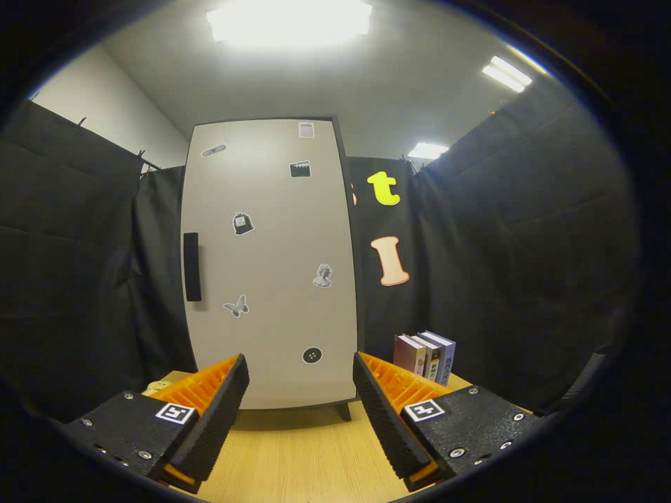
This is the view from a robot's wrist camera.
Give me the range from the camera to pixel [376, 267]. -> Pixel [376, 267] sits about 5.0 ft away.
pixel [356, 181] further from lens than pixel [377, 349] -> yep
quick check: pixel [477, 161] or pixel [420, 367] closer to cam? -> Pixel [420, 367] is closer.
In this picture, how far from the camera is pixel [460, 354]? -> Looks like 3.6 ft.
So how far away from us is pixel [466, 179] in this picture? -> It's about 4.3 ft away.
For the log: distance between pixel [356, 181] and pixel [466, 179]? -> Estimated: 3.0 ft.
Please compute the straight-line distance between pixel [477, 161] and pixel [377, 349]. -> About 5.1 ft apart.
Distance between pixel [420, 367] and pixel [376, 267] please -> roughly 3.2 ft
